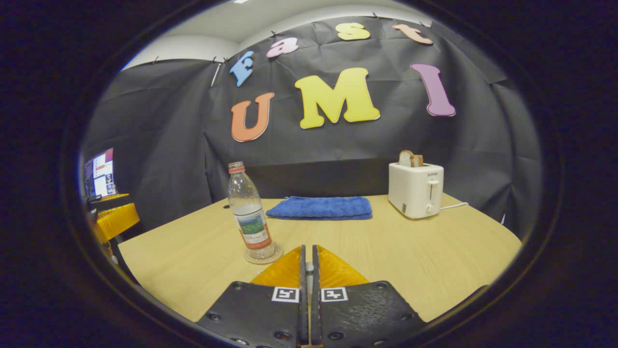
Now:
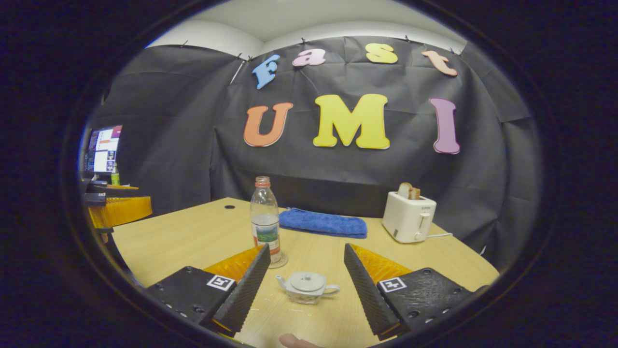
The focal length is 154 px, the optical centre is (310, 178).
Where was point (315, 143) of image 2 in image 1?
[302, 126]
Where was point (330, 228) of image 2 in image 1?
[330, 212]
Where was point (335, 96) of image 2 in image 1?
[314, 77]
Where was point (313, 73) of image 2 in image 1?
[288, 60]
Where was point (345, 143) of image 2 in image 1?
[333, 120]
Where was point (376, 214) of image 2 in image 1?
[381, 190]
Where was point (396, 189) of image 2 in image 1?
[397, 160]
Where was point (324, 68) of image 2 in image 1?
[298, 53]
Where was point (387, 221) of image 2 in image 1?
[393, 196]
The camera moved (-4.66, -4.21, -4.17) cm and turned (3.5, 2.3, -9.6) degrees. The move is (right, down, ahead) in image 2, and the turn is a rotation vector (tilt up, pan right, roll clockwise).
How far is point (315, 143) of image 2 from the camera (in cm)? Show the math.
In image 1: (302, 126)
Lens distortion: too large to triangulate
Estimated depth ≈ 73.8 cm
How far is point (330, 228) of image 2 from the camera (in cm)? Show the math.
In image 1: (330, 212)
Lens distortion: too large to triangulate
Estimated depth ≈ 49.1 cm
